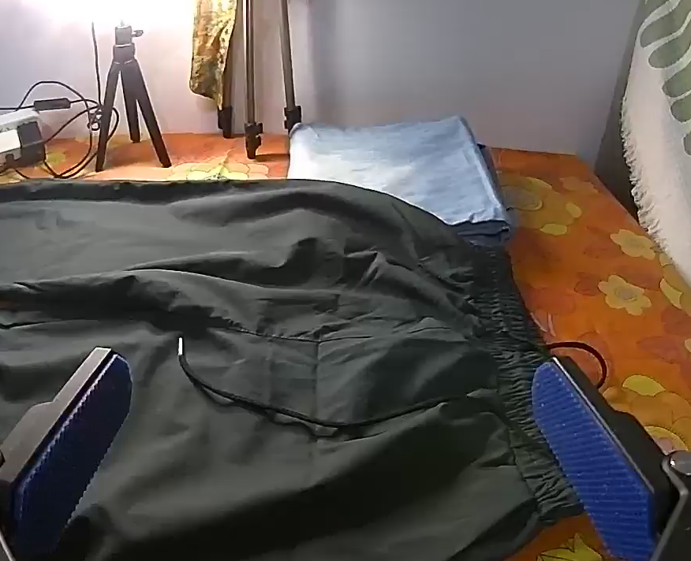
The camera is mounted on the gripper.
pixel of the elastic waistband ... (515, 376)
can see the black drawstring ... yes
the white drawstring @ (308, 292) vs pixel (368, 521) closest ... not visible
